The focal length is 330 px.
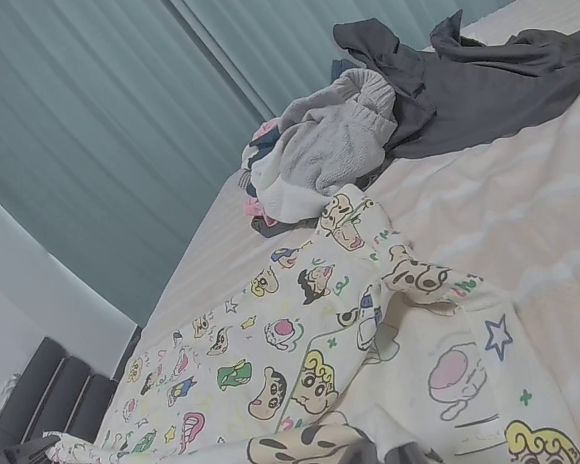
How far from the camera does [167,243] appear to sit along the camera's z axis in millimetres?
1968

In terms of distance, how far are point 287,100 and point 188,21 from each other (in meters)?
0.571

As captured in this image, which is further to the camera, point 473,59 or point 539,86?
point 473,59

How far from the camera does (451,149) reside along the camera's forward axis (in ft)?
1.227

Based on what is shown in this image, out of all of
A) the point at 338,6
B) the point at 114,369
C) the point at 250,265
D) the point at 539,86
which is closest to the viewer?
the point at 539,86

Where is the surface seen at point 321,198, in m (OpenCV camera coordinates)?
(0.041, -0.044, 0.436)

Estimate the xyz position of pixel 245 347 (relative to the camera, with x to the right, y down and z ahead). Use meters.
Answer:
(-0.050, 0.120, 0.338)

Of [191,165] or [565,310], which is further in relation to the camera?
[191,165]

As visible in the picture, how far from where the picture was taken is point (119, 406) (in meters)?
0.497

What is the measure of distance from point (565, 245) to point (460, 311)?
0.290 feet

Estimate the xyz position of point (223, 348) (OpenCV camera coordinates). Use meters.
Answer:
(-0.080, 0.132, 0.371)

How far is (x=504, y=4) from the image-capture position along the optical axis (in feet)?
3.954

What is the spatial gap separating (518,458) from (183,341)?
1.539 ft

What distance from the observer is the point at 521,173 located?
0.254m

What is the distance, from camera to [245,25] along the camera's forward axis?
1354mm

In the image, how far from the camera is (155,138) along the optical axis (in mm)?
1650

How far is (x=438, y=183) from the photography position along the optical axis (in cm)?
33.0

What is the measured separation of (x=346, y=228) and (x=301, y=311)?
0.096m

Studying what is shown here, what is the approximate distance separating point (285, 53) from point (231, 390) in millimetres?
1458

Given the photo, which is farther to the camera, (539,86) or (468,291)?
(539,86)

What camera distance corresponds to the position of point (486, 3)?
121.1 cm

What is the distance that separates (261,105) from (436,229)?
139.8 cm

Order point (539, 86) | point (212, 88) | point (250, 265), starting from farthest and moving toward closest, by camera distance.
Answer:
point (212, 88) > point (250, 265) > point (539, 86)
